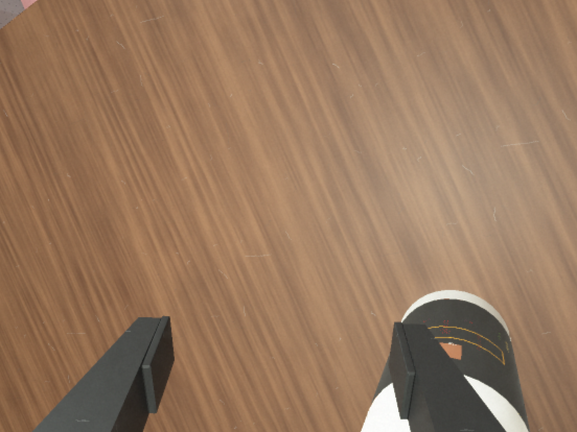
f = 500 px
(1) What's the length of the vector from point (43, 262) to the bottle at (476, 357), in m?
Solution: 0.295 m
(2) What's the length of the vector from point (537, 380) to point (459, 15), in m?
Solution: 0.188 m
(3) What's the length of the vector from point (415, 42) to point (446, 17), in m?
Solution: 0.018 m
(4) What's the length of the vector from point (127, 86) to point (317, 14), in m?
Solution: 0.126 m
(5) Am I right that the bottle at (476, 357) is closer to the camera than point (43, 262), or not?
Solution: Yes
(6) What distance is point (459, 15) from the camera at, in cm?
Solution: 24.0 cm
